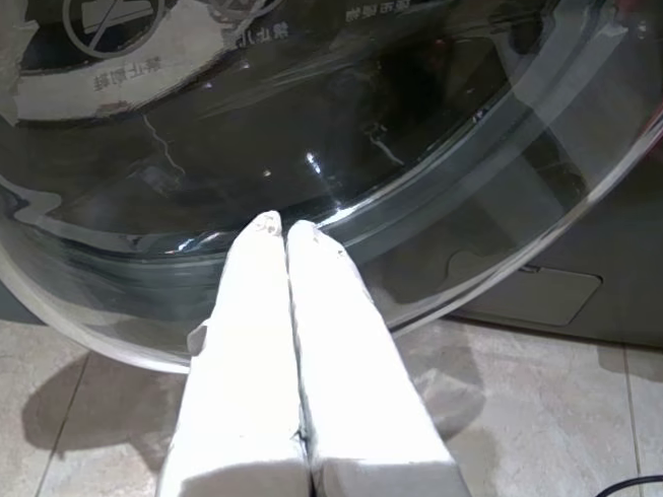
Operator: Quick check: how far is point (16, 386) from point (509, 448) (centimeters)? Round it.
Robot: I'd say 62cm.
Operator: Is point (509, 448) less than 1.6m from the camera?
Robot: Yes
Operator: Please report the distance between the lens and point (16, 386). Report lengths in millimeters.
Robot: It's 808mm away.
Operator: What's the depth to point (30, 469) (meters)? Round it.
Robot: I'd estimate 0.75m.
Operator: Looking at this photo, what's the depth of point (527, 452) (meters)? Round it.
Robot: The depth is 0.82m.
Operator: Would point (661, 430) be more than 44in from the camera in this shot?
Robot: No
